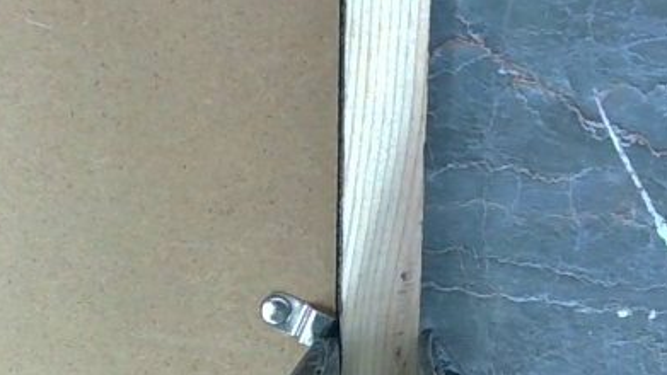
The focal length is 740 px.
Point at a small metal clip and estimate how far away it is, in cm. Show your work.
Location: (287, 311)
Edge pixels: (263, 300), (325, 334)
Size in pixels = √((325 − 263)² + (334 − 300)²) = 71 px
Physical size ≈ 1.5 cm
Distance from the camera = focal length × physical size ÷ size in pixels = 740 × 1.5 ÷ 71 = 15.6 cm
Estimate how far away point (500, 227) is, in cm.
16.2
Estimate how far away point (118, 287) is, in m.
0.150
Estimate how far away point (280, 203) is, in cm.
15.3
